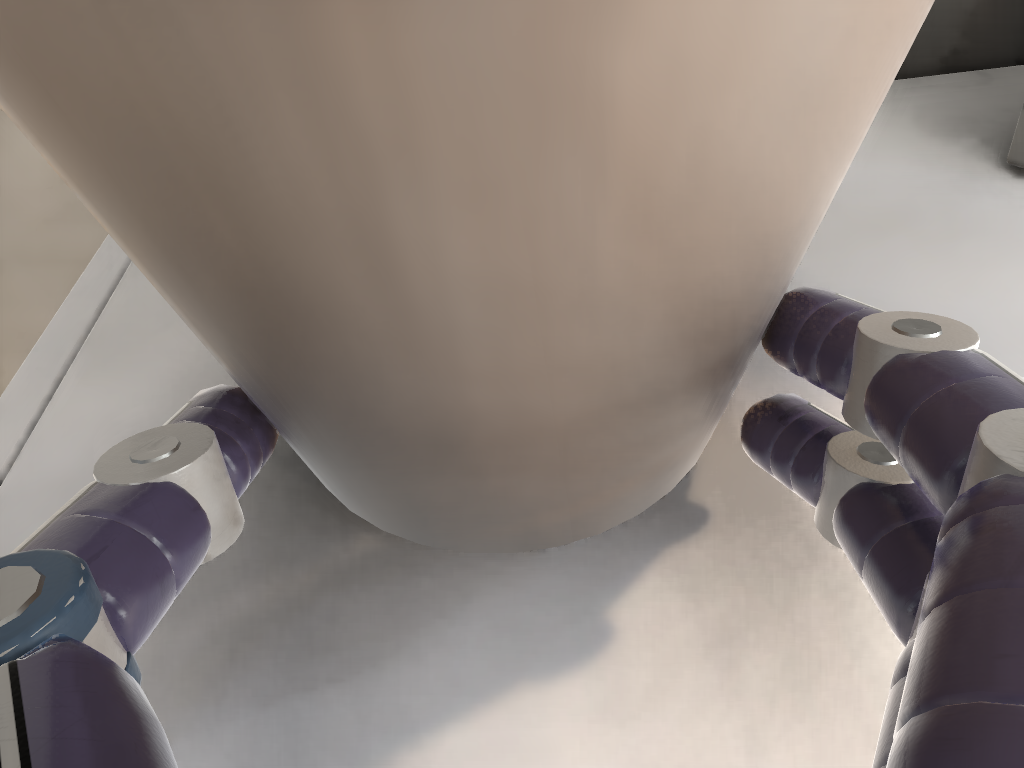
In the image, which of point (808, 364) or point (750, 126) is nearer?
point (750, 126)

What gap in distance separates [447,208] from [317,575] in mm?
98

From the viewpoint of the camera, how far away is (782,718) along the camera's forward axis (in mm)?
107

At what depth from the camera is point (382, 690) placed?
0.115 metres

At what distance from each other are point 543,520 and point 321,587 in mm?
49

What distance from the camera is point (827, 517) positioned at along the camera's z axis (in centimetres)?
11.2

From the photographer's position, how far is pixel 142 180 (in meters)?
0.065

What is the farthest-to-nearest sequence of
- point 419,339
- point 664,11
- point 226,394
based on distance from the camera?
1. point 226,394
2. point 419,339
3. point 664,11

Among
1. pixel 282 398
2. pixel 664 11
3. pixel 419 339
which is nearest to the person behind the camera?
pixel 664 11

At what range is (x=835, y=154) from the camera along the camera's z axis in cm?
7.8

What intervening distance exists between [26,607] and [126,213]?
0.046 meters

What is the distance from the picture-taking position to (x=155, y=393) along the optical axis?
0.578 ft

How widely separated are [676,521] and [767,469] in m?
0.022

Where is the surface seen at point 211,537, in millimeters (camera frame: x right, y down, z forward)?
(-49, 25, 103)

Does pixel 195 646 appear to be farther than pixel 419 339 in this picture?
Yes

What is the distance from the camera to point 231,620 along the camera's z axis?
127 millimetres

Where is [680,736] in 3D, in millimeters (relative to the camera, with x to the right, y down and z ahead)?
(28, 59, 106)

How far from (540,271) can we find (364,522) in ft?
0.300

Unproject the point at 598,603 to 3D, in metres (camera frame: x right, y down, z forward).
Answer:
(0.017, 0.043, 0.123)

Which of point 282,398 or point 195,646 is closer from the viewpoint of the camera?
point 282,398

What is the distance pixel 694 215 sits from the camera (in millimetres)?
69

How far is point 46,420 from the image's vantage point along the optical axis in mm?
172

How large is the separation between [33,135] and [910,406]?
0.113 meters
